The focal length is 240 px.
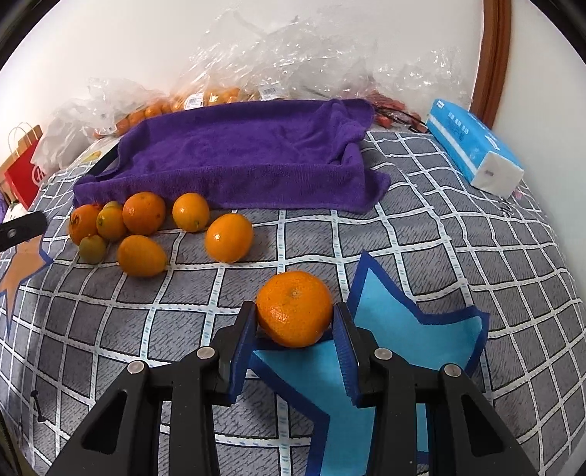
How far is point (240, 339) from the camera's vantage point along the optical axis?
0.273 feet

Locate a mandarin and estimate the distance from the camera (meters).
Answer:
[294,308], 0.101 meters

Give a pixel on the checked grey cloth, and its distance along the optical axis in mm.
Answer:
[444,236], 153 mm

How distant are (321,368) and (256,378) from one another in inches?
1.32

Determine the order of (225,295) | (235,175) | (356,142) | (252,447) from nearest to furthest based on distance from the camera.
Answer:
(252,447)
(225,295)
(235,175)
(356,142)

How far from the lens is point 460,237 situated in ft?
0.537

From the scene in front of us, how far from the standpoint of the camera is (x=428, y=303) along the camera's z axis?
13.2cm

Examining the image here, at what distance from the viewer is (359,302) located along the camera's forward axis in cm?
13.7

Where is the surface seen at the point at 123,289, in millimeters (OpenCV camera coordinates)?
(-128, 37, 142)

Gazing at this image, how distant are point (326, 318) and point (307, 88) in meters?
0.379

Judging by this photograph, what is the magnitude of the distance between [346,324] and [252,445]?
0.080 meters

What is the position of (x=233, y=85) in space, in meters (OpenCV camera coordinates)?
(-0.118, -0.301, 0.389)

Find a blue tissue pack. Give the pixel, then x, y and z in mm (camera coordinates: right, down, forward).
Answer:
(475, 147), at (209, -107, 199)

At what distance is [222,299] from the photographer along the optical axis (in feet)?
0.455

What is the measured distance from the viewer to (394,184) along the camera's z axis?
208mm

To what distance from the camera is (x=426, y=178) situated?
0.733ft

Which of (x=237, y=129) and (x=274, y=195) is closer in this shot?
(x=274, y=195)

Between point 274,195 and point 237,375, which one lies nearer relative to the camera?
point 237,375

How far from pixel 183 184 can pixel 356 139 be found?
0.535ft

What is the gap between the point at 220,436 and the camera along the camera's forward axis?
8.5 centimetres
